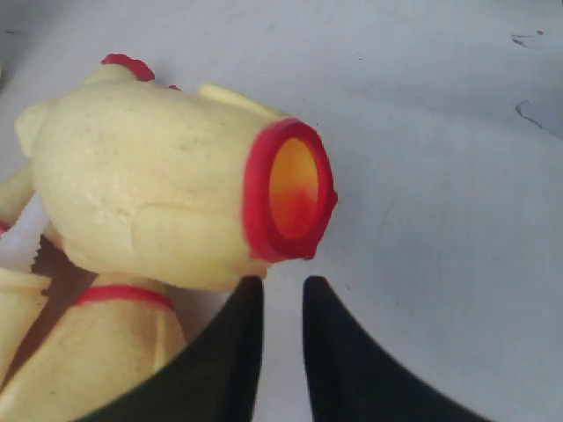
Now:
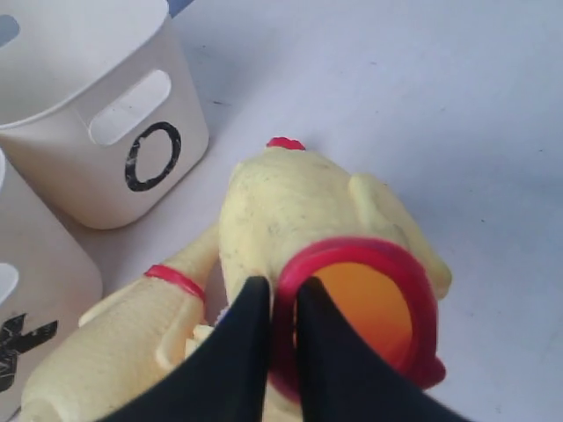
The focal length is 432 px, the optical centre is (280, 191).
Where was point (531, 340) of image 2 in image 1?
[370, 220]
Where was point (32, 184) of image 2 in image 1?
out of view
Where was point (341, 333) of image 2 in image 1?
on the gripper
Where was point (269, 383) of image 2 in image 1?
on the gripper
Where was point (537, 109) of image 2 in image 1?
[353, 25]
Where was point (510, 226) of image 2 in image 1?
[342, 126]
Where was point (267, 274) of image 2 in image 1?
moved
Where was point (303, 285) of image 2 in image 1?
on the gripper
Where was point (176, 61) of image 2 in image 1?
out of view
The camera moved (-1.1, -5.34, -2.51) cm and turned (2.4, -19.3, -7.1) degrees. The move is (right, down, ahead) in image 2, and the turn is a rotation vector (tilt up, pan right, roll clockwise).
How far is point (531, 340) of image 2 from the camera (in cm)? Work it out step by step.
In image 1: (370, 220)
Lens distortion: small
With the camera's turn undone = (370, 220) rotated by (-2.4, 19.3, 7.1) degrees = (534, 266)
Parallax in y = 266 − 340 = -74 px
Pixels from centre = 266 − 191 = 75 px
Depth = (focal length × move down − pixels from centre × move ahead) ÷ parallax = (432 × (-5.34) − 75 × (-2.51)) ÷ (-74) = (-2306.88 − (-188.25)) ÷ (-74) = -2118.63 ÷ (-74) = 28.6 cm
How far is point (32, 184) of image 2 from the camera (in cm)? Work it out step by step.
In image 1: out of view, so can't triangulate
Depth ≈ 34.4 cm
